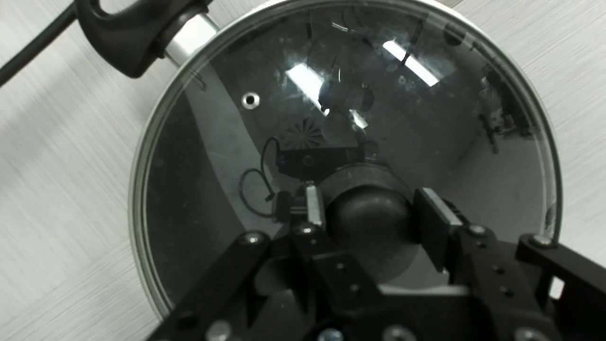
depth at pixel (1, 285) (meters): 0.315
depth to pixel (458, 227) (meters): 0.130
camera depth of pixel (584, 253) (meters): 0.339
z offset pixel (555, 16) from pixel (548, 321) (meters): 0.223
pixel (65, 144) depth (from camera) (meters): 0.297
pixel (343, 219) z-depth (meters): 0.159
